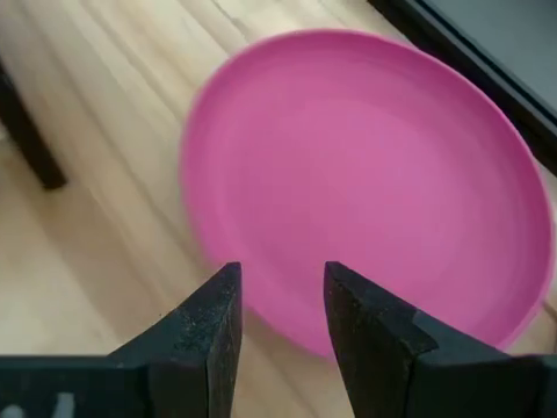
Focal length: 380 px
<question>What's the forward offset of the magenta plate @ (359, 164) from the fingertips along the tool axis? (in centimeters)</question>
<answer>12.4</answer>
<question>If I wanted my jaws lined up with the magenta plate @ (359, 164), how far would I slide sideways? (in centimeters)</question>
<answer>5.3 to the right</answer>
